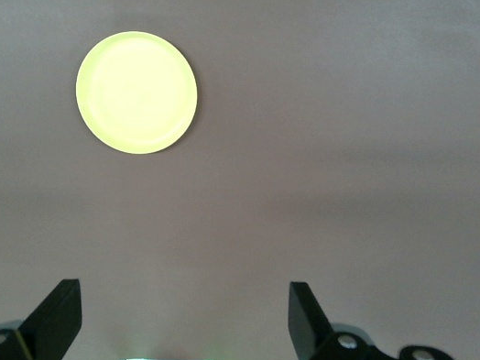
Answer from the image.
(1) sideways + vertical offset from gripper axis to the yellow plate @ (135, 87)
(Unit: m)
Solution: left by 0.106, up by 0.130
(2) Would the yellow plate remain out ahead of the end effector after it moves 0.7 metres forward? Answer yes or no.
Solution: no
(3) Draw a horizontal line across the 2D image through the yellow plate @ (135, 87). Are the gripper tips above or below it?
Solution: below
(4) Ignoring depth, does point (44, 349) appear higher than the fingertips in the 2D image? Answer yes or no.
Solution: no
